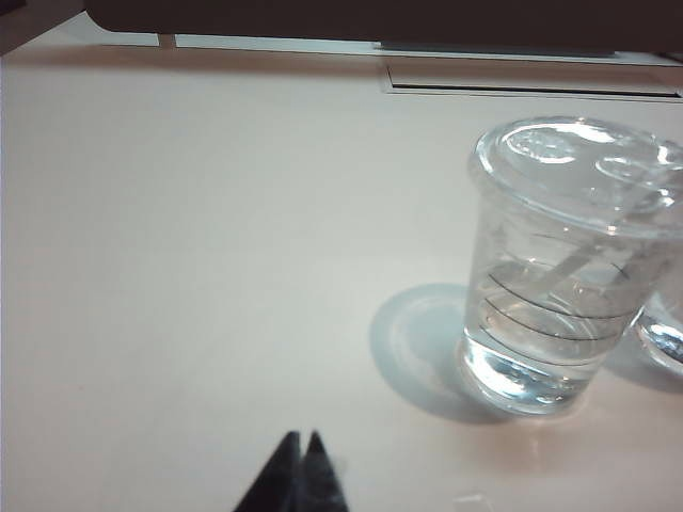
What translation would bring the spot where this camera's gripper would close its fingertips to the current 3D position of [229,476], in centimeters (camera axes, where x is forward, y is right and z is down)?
(12.0, -4.4, 5.9)

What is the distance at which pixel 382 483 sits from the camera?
215 mm

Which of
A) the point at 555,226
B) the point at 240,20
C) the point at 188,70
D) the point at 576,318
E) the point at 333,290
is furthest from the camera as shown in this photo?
the point at 240,20

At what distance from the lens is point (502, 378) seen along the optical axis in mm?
234

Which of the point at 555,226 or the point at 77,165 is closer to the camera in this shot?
the point at 555,226

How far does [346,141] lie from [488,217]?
31.5 centimetres

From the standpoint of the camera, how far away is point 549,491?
215 millimetres

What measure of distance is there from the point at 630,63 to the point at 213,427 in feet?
2.601

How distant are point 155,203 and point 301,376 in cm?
20.8

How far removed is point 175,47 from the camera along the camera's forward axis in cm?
70.2

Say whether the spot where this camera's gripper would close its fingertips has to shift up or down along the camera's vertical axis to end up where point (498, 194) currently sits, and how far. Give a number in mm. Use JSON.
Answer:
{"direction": "up", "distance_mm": 61}

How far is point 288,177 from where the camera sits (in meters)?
0.425

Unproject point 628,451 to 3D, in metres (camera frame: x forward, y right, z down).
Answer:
(0.231, 0.132, 0.093)

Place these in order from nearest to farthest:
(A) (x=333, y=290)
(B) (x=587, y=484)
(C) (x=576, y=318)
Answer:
(C) (x=576, y=318), (B) (x=587, y=484), (A) (x=333, y=290)

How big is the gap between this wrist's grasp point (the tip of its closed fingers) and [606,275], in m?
0.136

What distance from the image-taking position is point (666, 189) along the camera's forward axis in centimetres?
18.7

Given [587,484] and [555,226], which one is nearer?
[555,226]

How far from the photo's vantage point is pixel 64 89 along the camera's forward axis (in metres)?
0.561

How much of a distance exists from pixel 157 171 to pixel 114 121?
12.4 cm

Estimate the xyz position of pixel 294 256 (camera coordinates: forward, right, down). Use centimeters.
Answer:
(33.8, -4.0, 0.0)

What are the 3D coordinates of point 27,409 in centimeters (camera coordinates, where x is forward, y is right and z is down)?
(23.7, -15.8, 7.4)

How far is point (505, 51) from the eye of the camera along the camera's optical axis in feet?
2.386

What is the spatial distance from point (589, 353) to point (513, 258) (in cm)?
6.2

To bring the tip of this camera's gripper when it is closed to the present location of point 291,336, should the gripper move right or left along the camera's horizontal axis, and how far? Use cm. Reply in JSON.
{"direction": "left", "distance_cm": 2.5}

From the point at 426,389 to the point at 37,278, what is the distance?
251mm

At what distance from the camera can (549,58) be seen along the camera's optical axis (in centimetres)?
73.2
